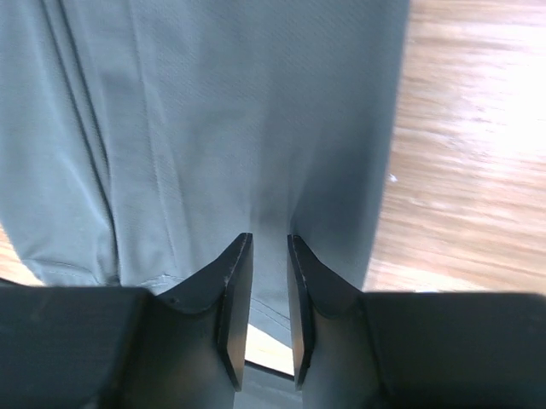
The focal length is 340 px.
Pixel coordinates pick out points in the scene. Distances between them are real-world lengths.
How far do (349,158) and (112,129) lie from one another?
10.4 centimetres

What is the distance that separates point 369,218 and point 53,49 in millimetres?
152

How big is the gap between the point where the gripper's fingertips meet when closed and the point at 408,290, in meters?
0.07

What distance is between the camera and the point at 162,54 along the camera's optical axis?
0.416 ft

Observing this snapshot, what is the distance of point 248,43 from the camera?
0.385ft

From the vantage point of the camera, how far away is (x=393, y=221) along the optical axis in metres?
0.14

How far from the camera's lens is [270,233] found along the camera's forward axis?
0.15 m

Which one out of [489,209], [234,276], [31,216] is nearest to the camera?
[234,276]

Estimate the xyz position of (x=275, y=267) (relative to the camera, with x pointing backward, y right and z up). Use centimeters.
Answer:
(-16.3, 0.1, -3.1)

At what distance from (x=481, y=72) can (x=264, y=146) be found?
0.08m

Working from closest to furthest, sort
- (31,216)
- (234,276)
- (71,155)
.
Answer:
1. (234,276)
2. (71,155)
3. (31,216)

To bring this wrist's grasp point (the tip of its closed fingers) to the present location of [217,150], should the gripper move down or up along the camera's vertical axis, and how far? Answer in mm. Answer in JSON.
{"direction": "up", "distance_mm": 41}

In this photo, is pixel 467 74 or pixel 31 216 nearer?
pixel 467 74

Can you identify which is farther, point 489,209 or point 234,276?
point 489,209

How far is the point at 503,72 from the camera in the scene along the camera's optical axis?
0.10 m

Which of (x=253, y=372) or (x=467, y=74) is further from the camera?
(x=253, y=372)

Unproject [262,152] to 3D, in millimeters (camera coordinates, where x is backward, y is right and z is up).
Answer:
(-136, -5, 21)

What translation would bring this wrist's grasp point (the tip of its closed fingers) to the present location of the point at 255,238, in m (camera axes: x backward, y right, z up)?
(-0.009, -0.006, 0.002)

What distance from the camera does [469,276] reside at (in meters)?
0.14

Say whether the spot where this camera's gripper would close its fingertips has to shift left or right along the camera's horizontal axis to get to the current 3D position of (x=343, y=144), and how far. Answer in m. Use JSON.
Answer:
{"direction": "right", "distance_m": 0.029}

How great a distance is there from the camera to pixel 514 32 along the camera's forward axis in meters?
0.10

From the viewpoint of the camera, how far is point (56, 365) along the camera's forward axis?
1.20 inches

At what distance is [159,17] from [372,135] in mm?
89

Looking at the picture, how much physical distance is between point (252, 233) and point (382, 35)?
0.10 metres

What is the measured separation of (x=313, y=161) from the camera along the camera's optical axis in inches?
5.20

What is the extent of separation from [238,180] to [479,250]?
10.3cm

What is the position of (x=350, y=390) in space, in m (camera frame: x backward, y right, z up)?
(-0.051, 0.012, -0.029)
